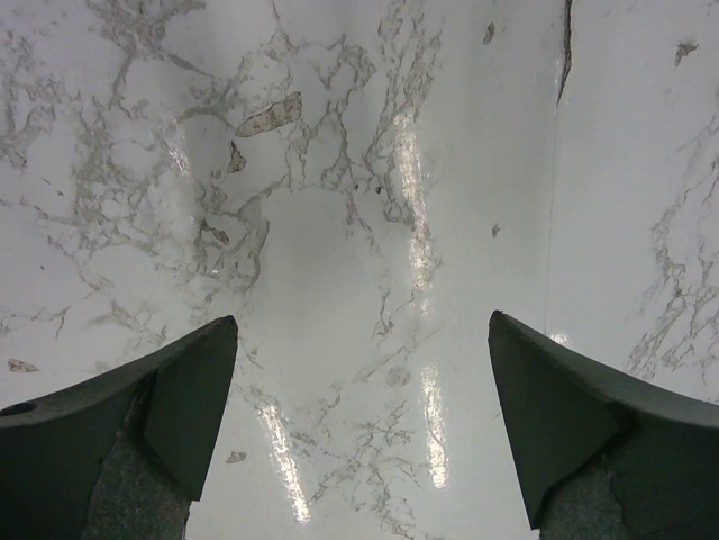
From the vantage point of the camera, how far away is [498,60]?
16.6 centimetres

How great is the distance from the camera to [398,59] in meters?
0.160

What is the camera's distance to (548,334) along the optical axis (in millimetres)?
227

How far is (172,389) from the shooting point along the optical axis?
0.327 ft

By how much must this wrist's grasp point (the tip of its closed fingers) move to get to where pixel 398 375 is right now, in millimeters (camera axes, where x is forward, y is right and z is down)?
(71, 18, 33)

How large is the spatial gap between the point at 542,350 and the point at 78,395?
3.98 inches

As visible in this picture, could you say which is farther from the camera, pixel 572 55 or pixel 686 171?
pixel 686 171

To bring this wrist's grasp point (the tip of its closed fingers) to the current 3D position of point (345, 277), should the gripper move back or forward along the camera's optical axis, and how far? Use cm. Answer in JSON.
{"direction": "forward", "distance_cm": 4.3}

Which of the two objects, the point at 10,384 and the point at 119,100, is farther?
the point at 10,384

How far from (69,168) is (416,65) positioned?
131mm

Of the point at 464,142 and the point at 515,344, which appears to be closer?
the point at 515,344

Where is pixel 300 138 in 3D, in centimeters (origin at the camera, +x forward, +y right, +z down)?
(16.5, -2.5, -5.0)

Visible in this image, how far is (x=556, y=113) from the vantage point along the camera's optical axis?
0.586 feet

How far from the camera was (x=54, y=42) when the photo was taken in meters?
0.140

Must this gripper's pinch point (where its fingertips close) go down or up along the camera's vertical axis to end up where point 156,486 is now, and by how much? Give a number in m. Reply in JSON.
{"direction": "down", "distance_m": 0.027}

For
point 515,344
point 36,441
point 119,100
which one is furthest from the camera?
point 119,100

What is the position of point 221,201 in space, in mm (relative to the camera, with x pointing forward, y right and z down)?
(170, -56, -27)

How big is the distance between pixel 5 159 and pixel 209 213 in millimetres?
69

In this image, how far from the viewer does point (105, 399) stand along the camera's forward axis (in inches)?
3.09

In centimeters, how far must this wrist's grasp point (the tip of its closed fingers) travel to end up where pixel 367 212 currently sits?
5.4

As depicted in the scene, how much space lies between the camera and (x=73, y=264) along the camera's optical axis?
0.557 feet

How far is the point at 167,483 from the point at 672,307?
0.825 ft

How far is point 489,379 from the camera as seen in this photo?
0.232 metres

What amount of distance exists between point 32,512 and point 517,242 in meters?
0.187

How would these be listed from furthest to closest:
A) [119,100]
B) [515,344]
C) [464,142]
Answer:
[464,142] > [119,100] > [515,344]

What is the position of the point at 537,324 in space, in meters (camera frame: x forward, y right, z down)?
(0.223, 0.087, 0.027)

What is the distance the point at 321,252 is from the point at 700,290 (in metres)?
0.204
